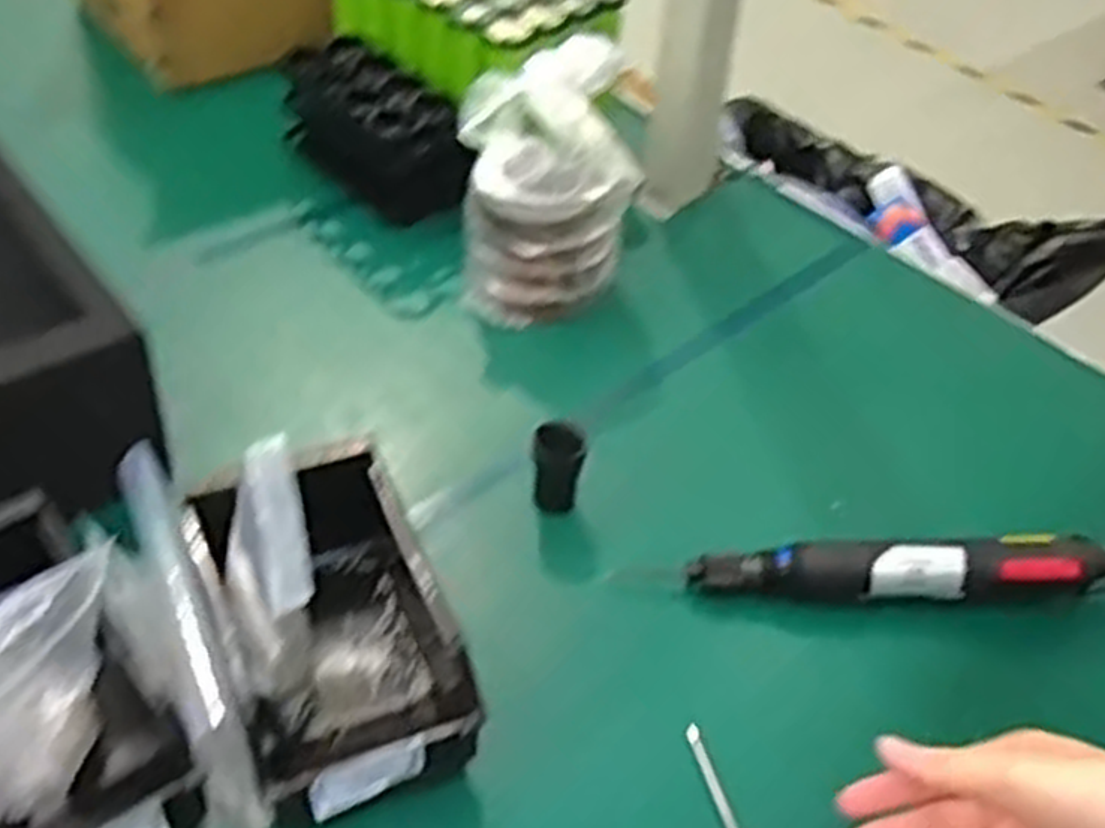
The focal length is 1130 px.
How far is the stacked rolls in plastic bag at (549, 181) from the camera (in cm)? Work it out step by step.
Edges: (544, 48), (557, 319)
Actual size ≈ 19.0 cm
Apparent size = √((557 − 544)² + (319 − 48)²) = 271 px
Distance = focal length × actual size ÷ apparent size = 1130 × 19.0 ÷ 271 = 79.2 cm
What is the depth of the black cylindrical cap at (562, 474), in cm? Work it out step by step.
Edges: (559, 420), (559, 516)
Actual size ≈ 5.6 cm
Apparent size = 516 − 420 = 96 px
Distance = focal length × actual size ÷ apparent size = 1130 × 5.6 ÷ 96 = 65.9 cm
